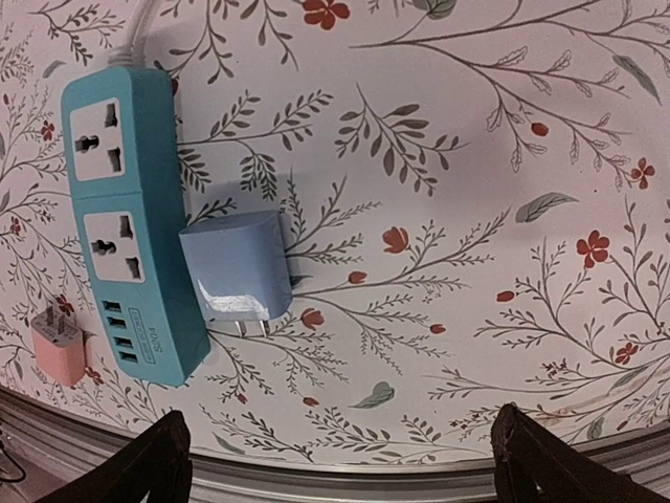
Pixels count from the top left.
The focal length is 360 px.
tool tip to the teal power strip located at <119, 138> (cm) = 13.9
side offset from the gripper to the pink plug located at <57, 337> (cm) = 19.6 to the left
approach-axis distance from the gripper tips to the pink plug located at <57, 337> (cm) = 8.6
